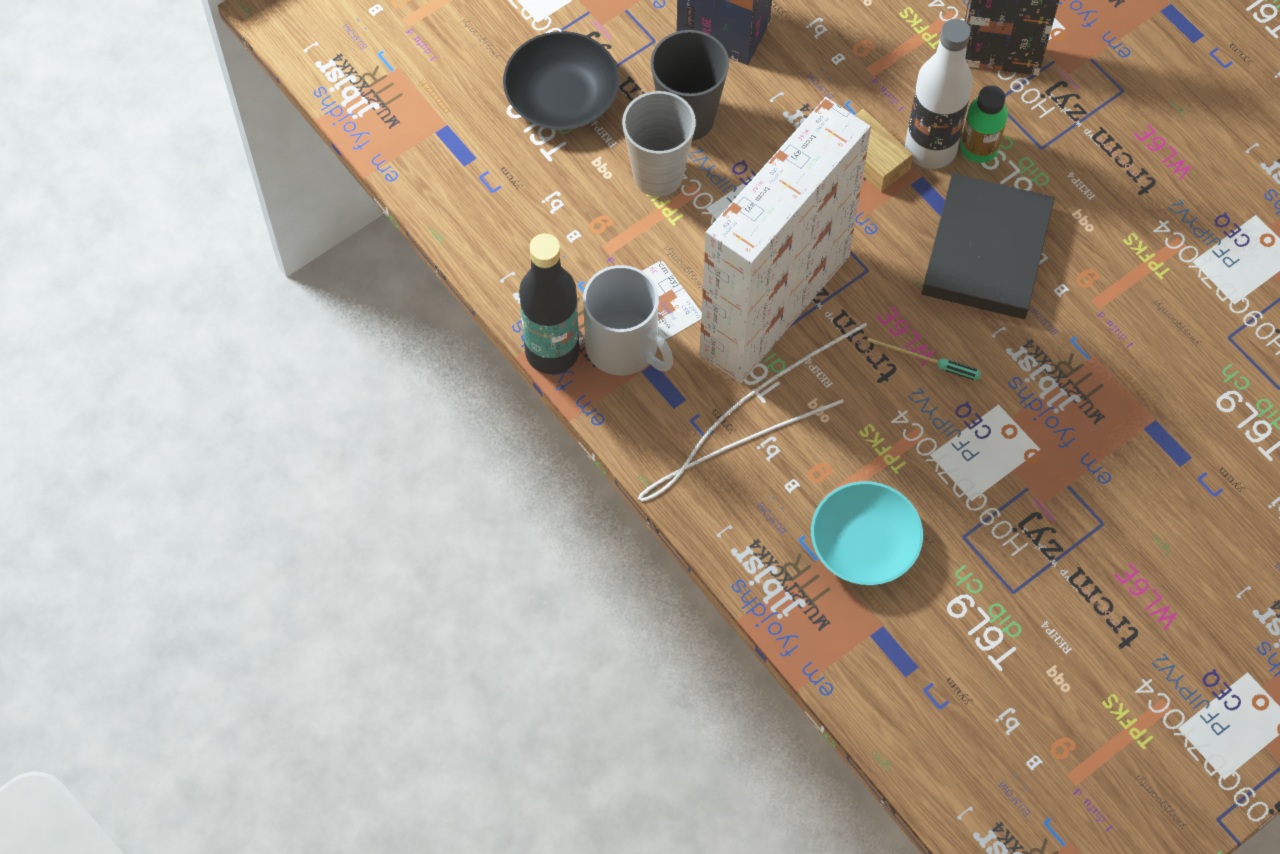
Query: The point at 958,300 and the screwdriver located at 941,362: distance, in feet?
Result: 0.3
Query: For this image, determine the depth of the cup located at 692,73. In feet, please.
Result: 8.7
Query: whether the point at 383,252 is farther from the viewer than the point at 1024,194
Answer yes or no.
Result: yes
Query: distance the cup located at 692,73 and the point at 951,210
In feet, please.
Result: 1.1
